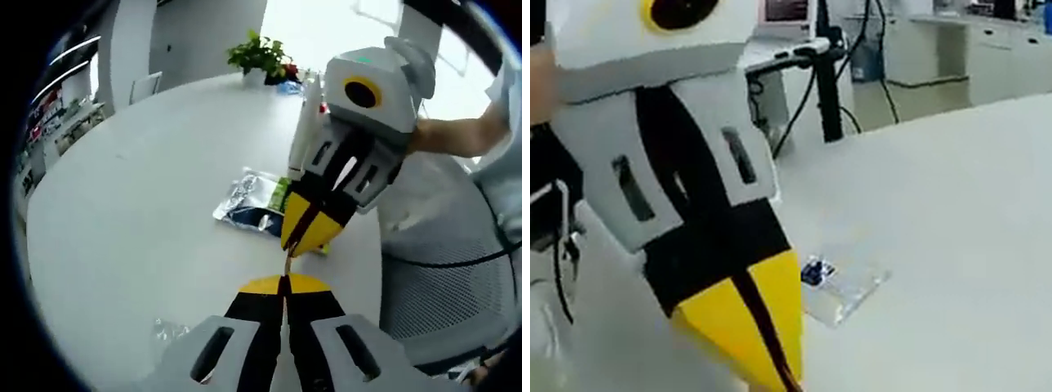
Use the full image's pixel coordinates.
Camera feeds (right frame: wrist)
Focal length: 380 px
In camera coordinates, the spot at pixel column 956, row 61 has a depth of 344.1 centimetres.
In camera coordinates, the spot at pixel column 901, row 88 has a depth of 357.1 centimetres.
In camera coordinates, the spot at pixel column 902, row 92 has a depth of 344.4 centimetres.
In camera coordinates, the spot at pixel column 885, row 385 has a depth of 17.7 centimetres.
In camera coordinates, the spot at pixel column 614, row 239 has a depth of 11.0 centimetres.
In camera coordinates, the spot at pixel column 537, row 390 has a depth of 58.1 centimetres.
